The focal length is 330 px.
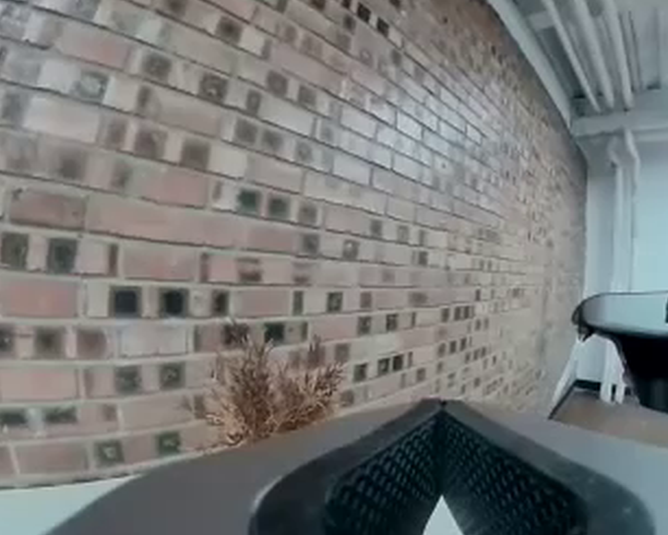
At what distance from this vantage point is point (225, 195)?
0.59m

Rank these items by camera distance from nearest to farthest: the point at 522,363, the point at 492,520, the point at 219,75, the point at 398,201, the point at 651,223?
the point at 492,520 → the point at 219,75 → the point at 398,201 → the point at 522,363 → the point at 651,223

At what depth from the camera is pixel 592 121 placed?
195.7cm

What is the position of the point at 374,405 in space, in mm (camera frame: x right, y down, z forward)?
(94, 366, 844)

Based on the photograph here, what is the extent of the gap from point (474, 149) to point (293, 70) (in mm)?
759

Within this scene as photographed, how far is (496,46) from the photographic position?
118.1 cm

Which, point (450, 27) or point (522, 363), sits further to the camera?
point (522, 363)

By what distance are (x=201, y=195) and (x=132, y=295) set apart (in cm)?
19.3

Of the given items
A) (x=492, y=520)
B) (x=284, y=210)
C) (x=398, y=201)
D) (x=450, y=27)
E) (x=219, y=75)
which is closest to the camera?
(x=492, y=520)

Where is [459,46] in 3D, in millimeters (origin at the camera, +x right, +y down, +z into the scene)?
(413, -813, 992)

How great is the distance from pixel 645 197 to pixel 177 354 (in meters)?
3.31

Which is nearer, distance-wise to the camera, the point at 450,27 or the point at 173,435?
the point at 173,435

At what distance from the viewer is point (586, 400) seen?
2.18m

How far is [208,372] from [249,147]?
40.5 cm

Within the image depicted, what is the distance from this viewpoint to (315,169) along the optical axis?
0.69 meters

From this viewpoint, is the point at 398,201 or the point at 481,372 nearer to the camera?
the point at 398,201

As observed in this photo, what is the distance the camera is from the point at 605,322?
0.589 ft

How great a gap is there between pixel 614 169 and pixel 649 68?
99.0cm

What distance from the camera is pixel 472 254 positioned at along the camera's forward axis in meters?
1.12

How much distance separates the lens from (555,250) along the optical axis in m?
1.83

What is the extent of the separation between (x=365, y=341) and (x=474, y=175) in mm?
739

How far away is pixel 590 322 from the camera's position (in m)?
0.19

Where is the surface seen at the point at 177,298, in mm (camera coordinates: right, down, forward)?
(-258, 51, 552)
